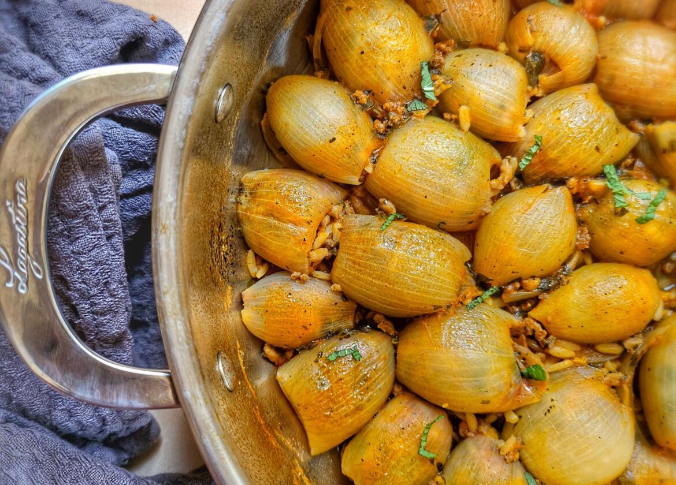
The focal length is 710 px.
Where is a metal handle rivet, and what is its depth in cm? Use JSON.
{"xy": [225, 103], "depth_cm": 21.0}
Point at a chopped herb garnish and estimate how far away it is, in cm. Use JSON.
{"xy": [424, 440], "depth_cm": 21.9}
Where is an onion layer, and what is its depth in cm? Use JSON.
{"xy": [398, 266], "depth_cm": 21.4}
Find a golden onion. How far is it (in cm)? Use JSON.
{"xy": [463, 360], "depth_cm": 21.4}
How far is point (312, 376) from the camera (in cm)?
21.9
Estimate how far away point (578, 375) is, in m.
0.225
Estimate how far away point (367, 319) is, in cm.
23.4
